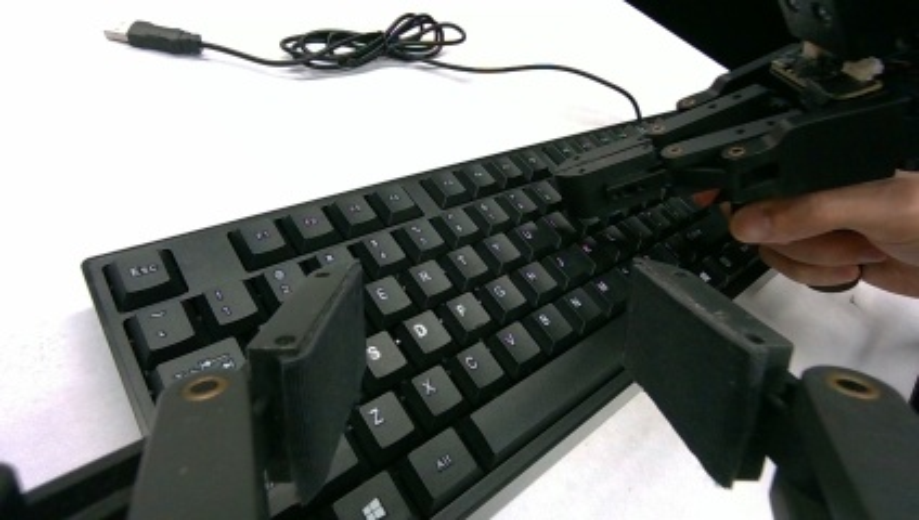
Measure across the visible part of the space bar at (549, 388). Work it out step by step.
True size ~ 1.6 cm
Opposite edges: (538, 371), (565, 411)
Size in the image = sqrt((565 - 538)**2 + (411 - 371)**2) = 48 px
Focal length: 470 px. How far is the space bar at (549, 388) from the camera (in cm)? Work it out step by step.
Distance from the camera = focal length * true size / size in the image = 470 * 1.6 / 48 = 15.7 cm
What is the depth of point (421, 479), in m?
0.130
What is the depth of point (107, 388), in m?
0.139
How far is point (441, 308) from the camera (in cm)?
17.0
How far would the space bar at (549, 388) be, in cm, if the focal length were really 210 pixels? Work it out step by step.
Distance from the camera = focal length * true size / size in the image = 210 * 1.6 / 48 = 7.0 cm
